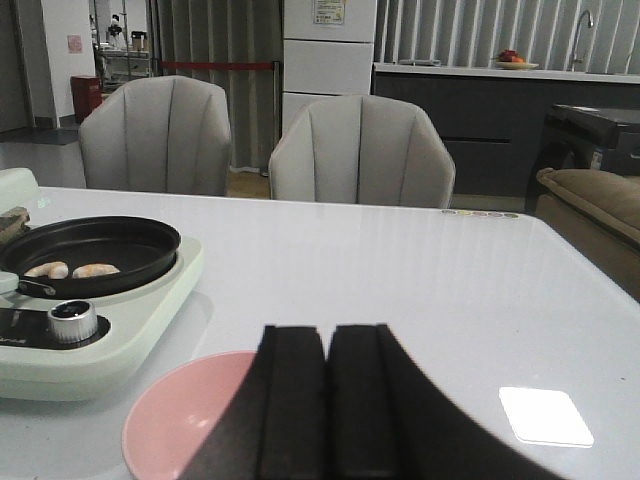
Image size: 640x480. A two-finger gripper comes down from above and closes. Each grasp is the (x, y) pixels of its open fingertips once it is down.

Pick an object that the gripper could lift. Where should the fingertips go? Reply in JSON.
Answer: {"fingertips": [[33, 335], [113, 320]]}

